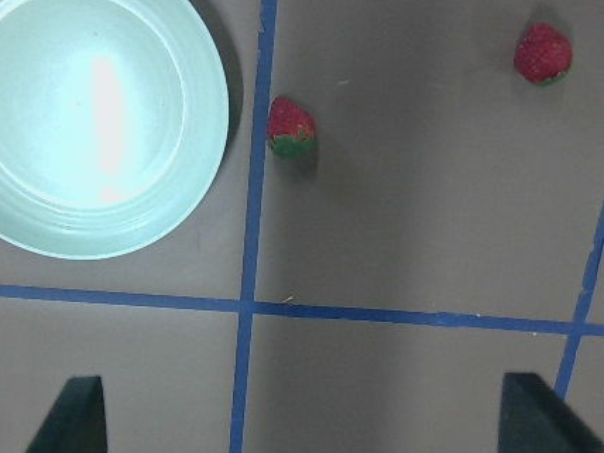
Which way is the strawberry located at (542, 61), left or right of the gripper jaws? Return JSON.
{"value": "right"}
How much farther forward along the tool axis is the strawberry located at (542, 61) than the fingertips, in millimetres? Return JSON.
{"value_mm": 249}
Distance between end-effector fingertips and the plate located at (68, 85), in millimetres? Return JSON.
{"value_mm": 315}
